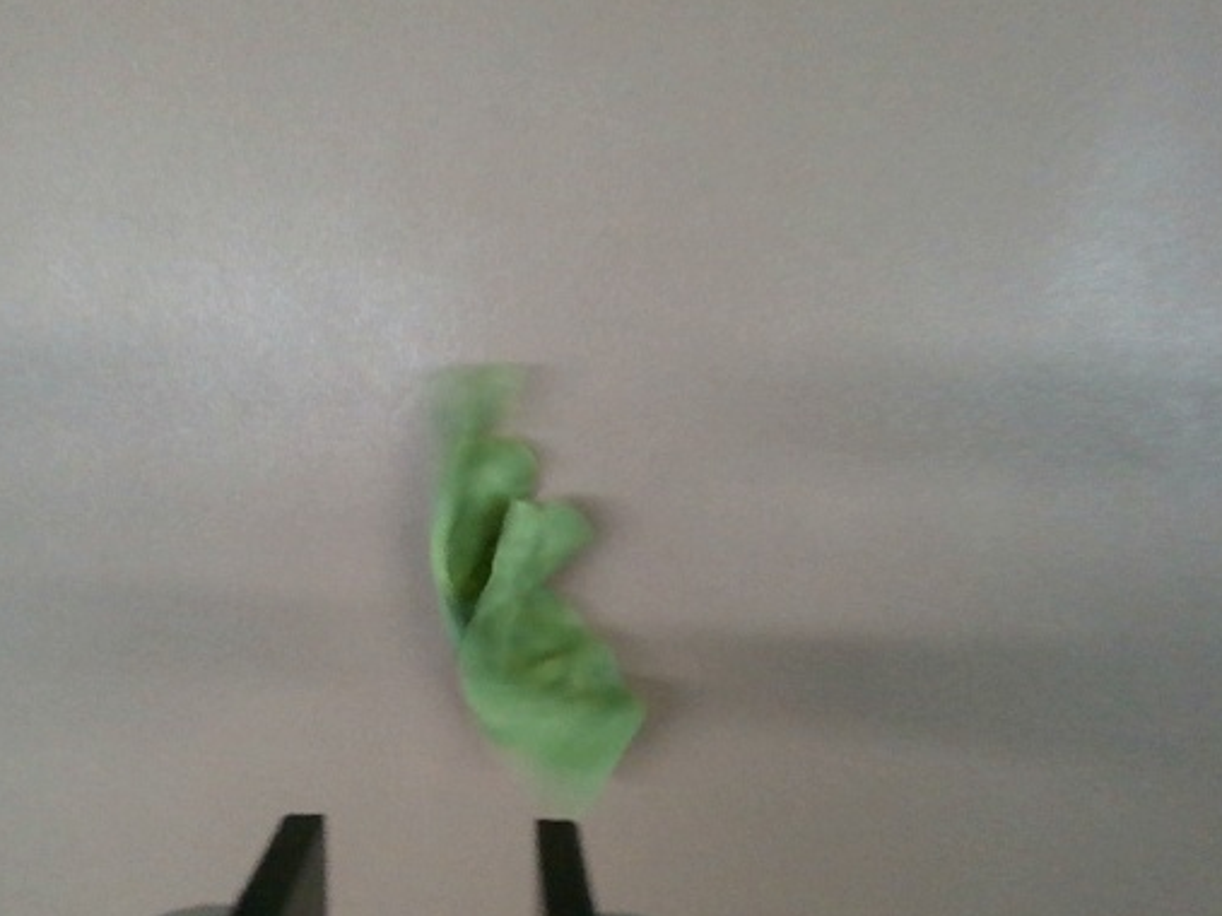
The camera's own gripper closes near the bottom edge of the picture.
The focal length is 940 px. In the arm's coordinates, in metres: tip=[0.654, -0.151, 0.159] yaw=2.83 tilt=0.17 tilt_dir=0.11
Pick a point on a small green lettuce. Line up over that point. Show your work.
Small green lettuce: at (521, 611)
Where the gripper would land: (522, 664)
Error right in the image ≈ 0.002 m
Error up in the image ≈ 0.021 m
Image right, in the arm's axes = (cos(yaw), sin(yaw)) = (cos(2.83), sin(2.83)) = (-0.952, 0.307)
Image up, in the arm's axes = (-sin(yaw), cos(yaw)) = (-0.307, -0.952)
Move = error right × image right + error up × image up = 0.002 × (-0.952, 0.307) + 0.021 × (-0.307, -0.952) = (-0.008, -0.019) m
New position = tip + move = (0.654, -0.151) + (-0.008, -0.019) = (0.646, -0.170) m
Length of the move = √((-0.008)² + (-0.019)²) = 0.021 m
Lined up before moving (within 0.02 m)? 0.021 ≥ 0.02, so no
